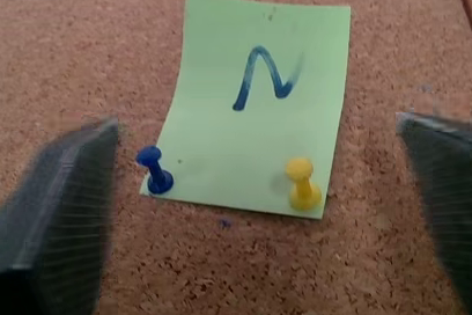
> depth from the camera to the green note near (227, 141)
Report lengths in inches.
about 5.3 inches
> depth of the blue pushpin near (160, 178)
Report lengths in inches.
about 4.8 inches
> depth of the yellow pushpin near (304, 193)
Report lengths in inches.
about 4.4 inches
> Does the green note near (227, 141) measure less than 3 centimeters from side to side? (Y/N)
N
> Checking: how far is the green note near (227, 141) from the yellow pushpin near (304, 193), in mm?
about 31 millimeters
